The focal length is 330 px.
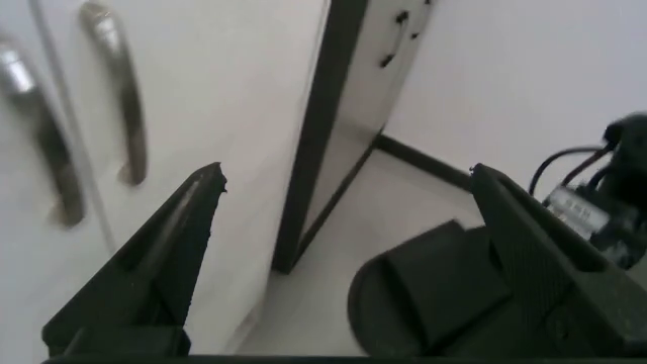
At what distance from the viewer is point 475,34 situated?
88.8 cm

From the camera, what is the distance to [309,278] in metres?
0.818

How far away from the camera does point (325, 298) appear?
0.790 m

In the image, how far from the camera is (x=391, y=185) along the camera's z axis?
1144 mm

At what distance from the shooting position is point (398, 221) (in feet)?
3.379

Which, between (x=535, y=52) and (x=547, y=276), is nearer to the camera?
(x=547, y=276)

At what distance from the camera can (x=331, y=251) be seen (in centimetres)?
88.5

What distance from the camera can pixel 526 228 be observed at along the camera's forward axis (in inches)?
3.65

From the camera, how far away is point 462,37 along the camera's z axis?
903 millimetres

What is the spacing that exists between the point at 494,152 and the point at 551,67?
27.9cm

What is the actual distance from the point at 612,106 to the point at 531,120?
18.3 cm

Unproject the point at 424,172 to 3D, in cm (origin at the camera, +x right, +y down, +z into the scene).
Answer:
(38.5, -4.7, 124.2)

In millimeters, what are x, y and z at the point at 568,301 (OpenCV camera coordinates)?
(57, 27, 76)

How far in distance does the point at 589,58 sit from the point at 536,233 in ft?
3.337

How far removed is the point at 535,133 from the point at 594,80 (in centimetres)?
18.7

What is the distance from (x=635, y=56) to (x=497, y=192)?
1034 millimetres

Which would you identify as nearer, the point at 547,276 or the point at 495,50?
the point at 547,276

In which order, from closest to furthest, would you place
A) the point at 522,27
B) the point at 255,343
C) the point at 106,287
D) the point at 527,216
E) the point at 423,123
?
the point at 106,287
the point at 527,216
the point at 255,343
the point at 522,27
the point at 423,123

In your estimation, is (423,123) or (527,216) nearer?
(527,216)

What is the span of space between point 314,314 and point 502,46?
2.771ft

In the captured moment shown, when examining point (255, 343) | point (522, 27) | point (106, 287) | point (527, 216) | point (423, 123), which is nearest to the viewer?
point (106, 287)

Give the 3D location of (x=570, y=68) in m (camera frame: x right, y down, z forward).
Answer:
(0.646, -0.302, 0.848)

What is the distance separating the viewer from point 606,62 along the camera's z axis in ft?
2.694
